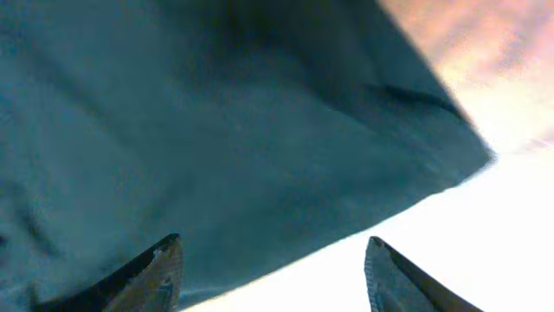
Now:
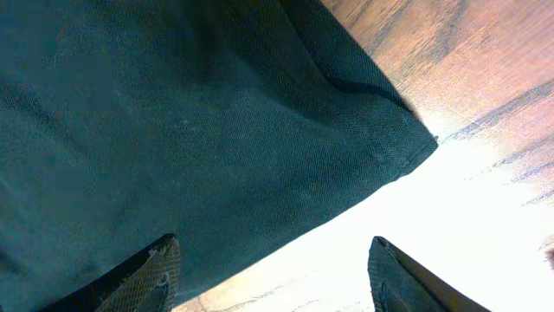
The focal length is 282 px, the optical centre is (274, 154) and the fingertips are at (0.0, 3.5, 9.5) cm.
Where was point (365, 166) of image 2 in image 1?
[415, 176]
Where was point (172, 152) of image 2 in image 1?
[218, 151]
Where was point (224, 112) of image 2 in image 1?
[274, 113]
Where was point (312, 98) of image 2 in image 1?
[366, 104]
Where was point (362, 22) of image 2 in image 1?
[425, 31]
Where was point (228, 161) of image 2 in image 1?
[274, 163]
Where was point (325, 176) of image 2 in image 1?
[373, 184]
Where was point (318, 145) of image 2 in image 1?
[369, 152]
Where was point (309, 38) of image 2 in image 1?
[368, 43]
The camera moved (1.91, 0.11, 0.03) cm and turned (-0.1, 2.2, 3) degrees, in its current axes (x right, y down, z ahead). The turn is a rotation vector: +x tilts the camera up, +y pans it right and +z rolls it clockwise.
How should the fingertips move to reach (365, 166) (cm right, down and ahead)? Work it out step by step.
In image 1: (415, 176)
Lens distortion: small
Corrected for the turn = (415, 176) rotated by (0.1, -2.2, -3) degrees = (403, 168)
Shift in x = 403 - 365 = 38 px
Pixels from centre = 403 - 274 = 129 px
Depth = (focal length * move right - pixels from centre * move ahead) / shift = (282 * 1.91 - 129 * 0.03) / 38 = (538.62 - 3.87) / 38 = 534.75 / 38 = 14.1 cm
Right of the camera = (x - centre x) * depth / focal length = (365 - 274) * 14.1 / 282 = 4.5 cm
Down from the camera = (y - centre y) * depth / focal length = (166 - 154) * 14.1 / 282 = 0.6 cm
From the fingertips = (right, down, depth) - fingertips = (4.5, 0.6, 14.1) - (0.0, 3.5, 9.5) = (4.5, -2.9, 4.6) cm
Would the fingertips close on that exact spot? no
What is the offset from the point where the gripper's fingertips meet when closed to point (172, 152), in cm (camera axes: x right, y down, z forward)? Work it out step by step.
In image 1: (218, 151)
Lens distortion: small
Corrected for the turn = (218, 151) rotated by (0.1, -2.2, -3) degrees = (207, 154)
Shift in x = 207 - 172 = 35 px
Pixels from centre = 207 - 274 = -67 px
Depth = (focal length * move right - pixels from centre * move ahead) / shift = (282 * 1.91 - (-67) * 0.03) / 35 = (538.62 - (-2.01)) / 35 = 540.63 / 35 = 15.4 cm
Right of the camera = (x - centre x) * depth / focal length = (172 - 274) * 15.4 / 282 = -5.6 cm
Down from the camera = (y - centre y) * depth / focal length = (152 - 154) * 15.4 / 282 = -0.1 cm
From the fingertips = (right, down, depth) - fingertips = (-5.6, -0.1, 15.4) - (0.0, 3.5, 9.5) = (-5.6, -3.6, 5.9) cm
Would the fingertips close on that exact spot? no
